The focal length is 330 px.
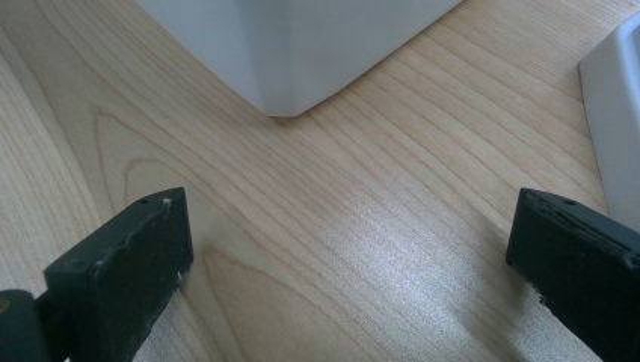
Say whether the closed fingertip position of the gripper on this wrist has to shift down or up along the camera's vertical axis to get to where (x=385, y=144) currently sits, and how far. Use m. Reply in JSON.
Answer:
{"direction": "up", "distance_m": 0.021}

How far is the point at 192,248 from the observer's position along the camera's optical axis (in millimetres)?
96

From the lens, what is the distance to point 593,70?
4.73 inches

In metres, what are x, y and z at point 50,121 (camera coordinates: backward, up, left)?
(-0.121, 0.023, 0.100)

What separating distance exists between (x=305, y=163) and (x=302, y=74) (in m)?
0.030

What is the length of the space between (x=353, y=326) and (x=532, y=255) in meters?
0.048

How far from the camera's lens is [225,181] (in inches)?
4.28

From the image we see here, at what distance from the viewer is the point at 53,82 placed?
0.129m

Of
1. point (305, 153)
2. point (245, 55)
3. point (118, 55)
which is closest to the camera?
point (245, 55)

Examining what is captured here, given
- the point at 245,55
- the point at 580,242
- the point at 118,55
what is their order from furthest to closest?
the point at 118,55, the point at 245,55, the point at 580,242

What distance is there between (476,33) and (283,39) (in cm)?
9.9

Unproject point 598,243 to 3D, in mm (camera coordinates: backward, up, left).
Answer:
(-62, -12, -53)

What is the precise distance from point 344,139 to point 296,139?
17mm

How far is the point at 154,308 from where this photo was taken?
0.225 ft

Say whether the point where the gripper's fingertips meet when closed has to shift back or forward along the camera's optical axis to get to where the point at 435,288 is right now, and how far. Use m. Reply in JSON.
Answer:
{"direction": "back", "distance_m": 0.020}

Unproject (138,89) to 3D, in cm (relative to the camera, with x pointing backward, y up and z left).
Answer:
(-12.7, 3.6, 7.0)

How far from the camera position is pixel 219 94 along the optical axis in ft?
0.411

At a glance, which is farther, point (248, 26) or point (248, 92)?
point (248, 92)

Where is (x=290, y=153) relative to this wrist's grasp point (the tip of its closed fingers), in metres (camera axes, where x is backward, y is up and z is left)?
(-0.001, 0.018, 0.019)

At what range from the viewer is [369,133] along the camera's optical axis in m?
0.116

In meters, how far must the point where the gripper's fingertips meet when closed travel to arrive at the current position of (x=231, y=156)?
0.043

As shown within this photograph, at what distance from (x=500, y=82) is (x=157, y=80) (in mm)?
134

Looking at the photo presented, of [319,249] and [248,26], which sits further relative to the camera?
[319,249]

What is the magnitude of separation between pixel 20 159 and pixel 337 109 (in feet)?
0.370

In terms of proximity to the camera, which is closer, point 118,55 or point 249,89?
point 249,89

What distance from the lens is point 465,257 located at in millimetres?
97

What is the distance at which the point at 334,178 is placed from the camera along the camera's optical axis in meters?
0.109
